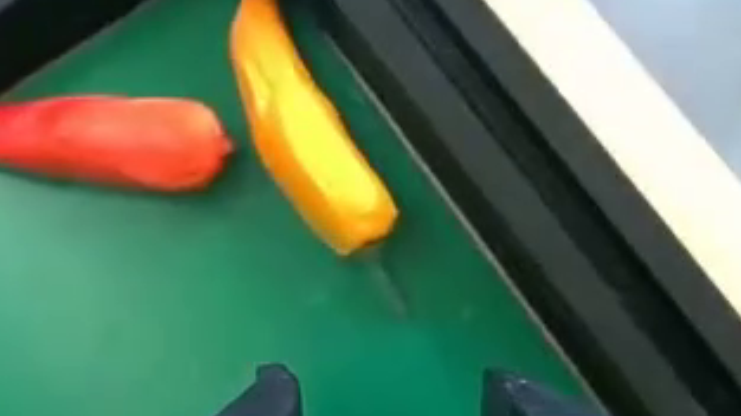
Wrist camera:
Would shifting the red pepper at (145, 143) to the left, in the camera's view, reduce its clearance from the yellow pepper at (313, 161)?
A) no
B) yes
A
If someone named the wrong side of the red pepper at (145, 143) for the yellow pepper at (313, 161) from the camera's view, which side would the error say: right or left?
A) left
B) right
A
